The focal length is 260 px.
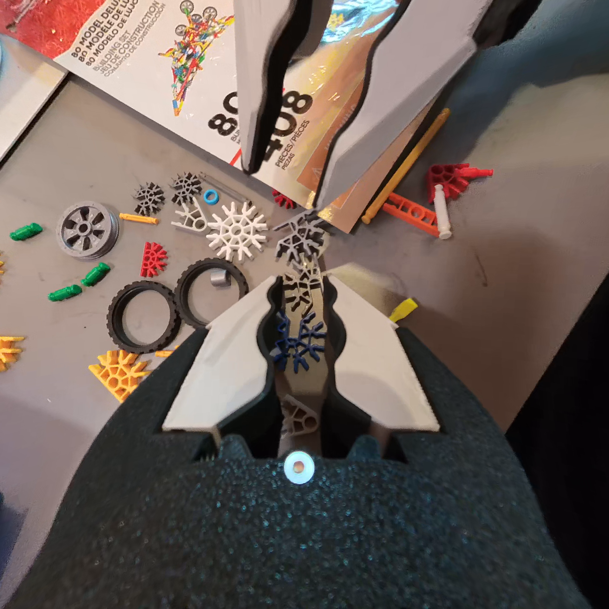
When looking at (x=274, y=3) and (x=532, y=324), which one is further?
(x=532, y=324)

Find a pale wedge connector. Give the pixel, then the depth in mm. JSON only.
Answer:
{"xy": [298, 416], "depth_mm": 142}

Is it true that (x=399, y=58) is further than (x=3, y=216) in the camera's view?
No

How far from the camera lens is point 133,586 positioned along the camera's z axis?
3.8 cm

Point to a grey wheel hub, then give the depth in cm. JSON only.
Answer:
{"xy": [86, 230], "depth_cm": 16.9}

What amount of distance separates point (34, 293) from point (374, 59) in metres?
0.23

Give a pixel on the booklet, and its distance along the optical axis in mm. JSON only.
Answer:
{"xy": [165, 66], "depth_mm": 177}

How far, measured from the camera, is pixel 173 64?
0.18 m

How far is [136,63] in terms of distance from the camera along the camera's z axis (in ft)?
0.59

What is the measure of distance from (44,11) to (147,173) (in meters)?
0.15

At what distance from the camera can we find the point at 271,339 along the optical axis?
10.6 cm

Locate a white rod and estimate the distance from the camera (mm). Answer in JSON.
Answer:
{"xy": [442, 211], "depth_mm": 140}

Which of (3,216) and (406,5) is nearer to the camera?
(406,5)

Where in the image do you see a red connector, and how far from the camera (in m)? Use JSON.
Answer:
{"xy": [153, 259], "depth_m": 0.162}

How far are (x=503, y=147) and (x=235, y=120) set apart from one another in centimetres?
16.6

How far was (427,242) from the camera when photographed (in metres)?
0.15

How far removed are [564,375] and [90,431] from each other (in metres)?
0.27

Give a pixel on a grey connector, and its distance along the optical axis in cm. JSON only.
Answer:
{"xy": [301, 286], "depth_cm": 15.4}

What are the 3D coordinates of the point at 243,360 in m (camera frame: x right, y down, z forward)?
(-0.019, 0.018, 0.081)

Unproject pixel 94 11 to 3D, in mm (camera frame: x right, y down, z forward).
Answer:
(-151, -212, 184)

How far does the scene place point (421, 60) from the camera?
0.236ft

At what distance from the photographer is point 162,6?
183mm

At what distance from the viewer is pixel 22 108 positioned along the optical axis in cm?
18.5
